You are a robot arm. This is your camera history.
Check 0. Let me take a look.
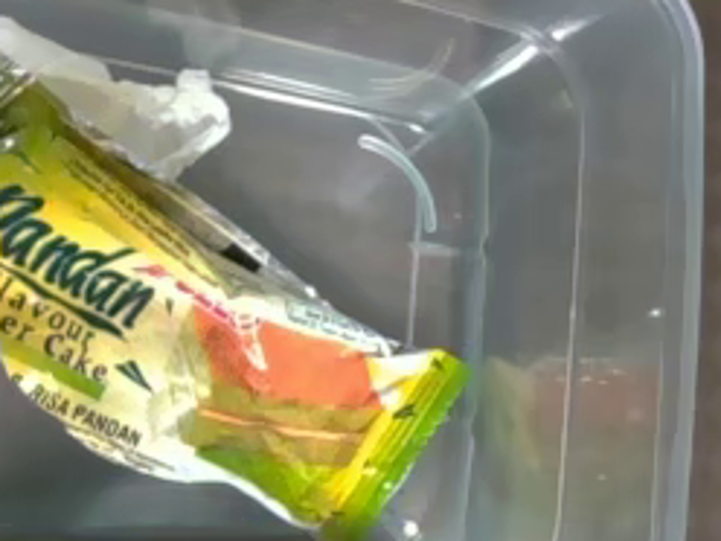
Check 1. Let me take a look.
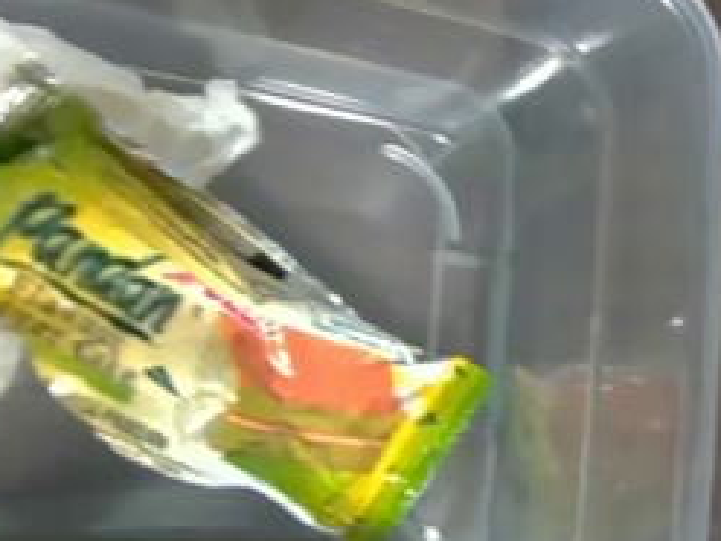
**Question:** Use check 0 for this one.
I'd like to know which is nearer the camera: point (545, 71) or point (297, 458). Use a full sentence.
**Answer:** Comparing how far point (545, 71) and point (297, 458) are from the camera, the nearer is point (545, 71).

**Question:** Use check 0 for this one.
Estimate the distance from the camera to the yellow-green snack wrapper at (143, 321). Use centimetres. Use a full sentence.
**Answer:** Measured from the camera, the yellow-green snack wrapper at (143, 321) is 21.5 centimetres away.

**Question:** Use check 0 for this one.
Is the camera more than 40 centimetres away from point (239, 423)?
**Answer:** no

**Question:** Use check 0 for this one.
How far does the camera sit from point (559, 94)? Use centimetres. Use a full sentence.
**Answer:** The range from the camera to point (559, 94) is 19.8 centimetres.

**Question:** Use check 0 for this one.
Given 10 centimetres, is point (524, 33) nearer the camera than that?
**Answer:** no

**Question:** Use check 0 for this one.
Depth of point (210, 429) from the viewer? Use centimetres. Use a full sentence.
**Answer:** The camera's distance to point (210, 429) comes out to 21.8 centimetres.

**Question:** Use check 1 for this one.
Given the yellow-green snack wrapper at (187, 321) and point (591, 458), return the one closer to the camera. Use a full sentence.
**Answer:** Measured from the camera, the closer of the yellow-green snack wrapper at (187, 321) and point (591, 458) is point (591, 458).

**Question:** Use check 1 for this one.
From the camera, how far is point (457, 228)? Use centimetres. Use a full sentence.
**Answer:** The range from the camera to point (457, 228) is 25.9 centimetres.

